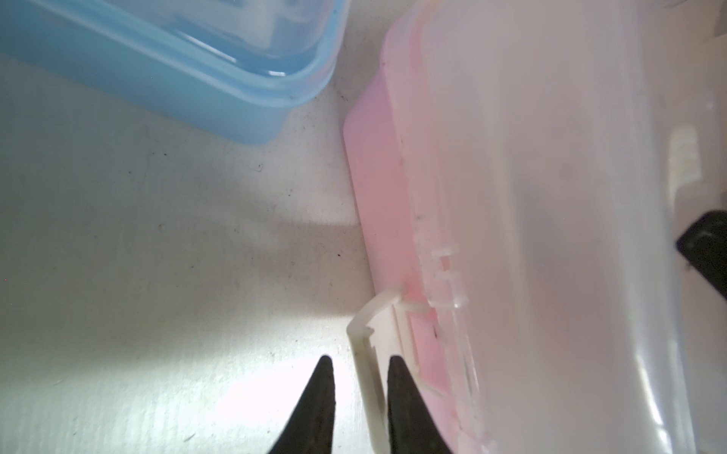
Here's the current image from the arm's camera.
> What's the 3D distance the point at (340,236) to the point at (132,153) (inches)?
4.3 in
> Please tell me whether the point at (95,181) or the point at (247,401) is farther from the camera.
The point at (247,401)
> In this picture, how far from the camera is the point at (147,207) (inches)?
4.7 in
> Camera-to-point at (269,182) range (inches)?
5.6 in
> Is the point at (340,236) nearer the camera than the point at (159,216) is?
No
